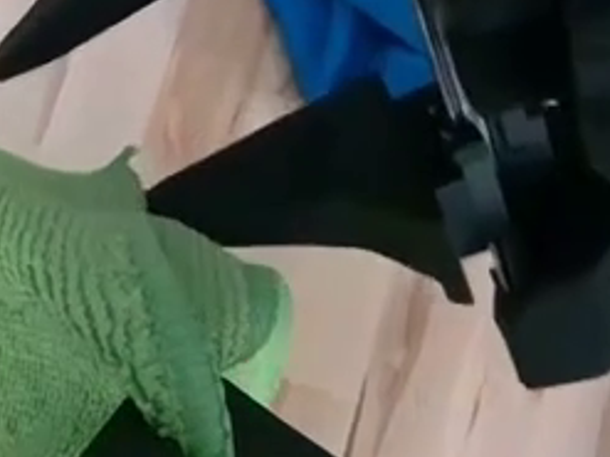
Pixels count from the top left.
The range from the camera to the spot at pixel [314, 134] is 192 millimetres.
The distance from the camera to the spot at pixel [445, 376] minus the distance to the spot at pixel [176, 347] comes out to 296 millimetres.
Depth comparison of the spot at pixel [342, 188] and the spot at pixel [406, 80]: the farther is the spot at pixel [406, 80].
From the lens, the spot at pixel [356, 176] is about 179 millimetres away.
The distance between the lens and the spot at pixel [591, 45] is 105 millimetres.
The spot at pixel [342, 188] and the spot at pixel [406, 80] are 240 millimetres apart.
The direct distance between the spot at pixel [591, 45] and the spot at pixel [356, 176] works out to 78 millimetres.
